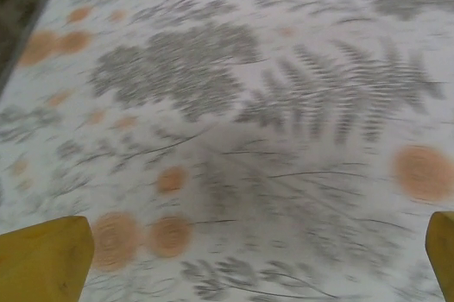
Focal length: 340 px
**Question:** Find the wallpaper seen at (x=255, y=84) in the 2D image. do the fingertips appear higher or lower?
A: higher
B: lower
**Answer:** B

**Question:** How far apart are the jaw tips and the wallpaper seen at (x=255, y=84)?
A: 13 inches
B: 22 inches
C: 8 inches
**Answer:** C

